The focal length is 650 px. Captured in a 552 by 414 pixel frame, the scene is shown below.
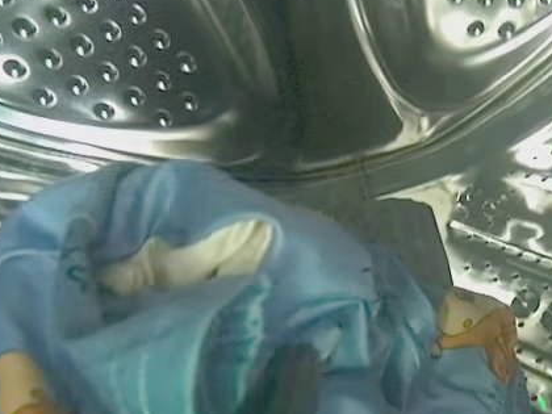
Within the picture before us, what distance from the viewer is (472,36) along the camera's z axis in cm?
30.5

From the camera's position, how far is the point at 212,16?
0.305m

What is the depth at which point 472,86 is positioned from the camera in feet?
1.031

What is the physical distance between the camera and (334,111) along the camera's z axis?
334 mm

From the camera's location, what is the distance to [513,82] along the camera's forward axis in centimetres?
30.4

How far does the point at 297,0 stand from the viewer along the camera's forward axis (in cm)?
29.4

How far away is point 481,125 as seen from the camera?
0.317m

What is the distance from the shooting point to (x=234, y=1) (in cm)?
29.8

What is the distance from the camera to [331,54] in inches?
12.33
